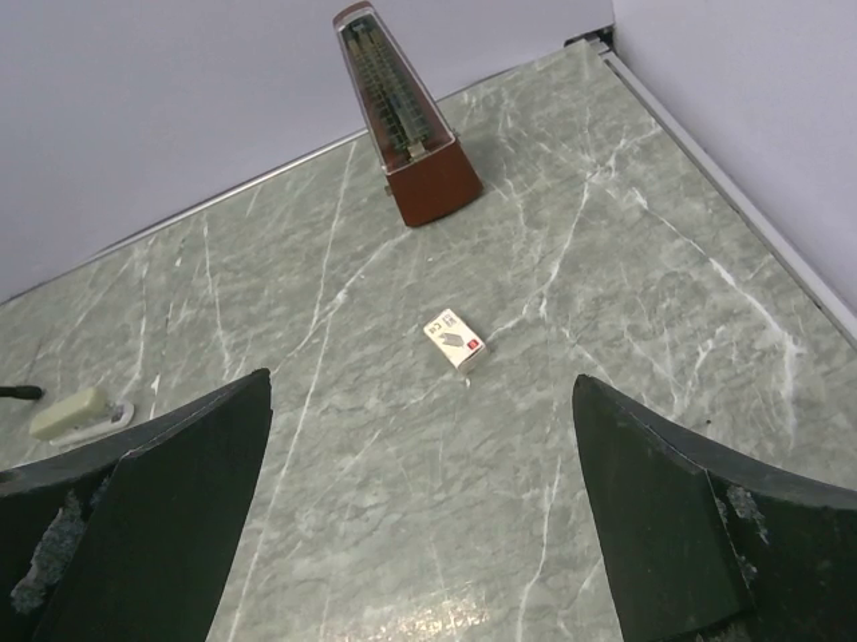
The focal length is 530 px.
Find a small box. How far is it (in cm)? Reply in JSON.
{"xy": [459, 344], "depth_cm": 44.5}
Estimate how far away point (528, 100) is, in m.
0.63
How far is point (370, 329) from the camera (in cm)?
51.4
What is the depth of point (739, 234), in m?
0.43
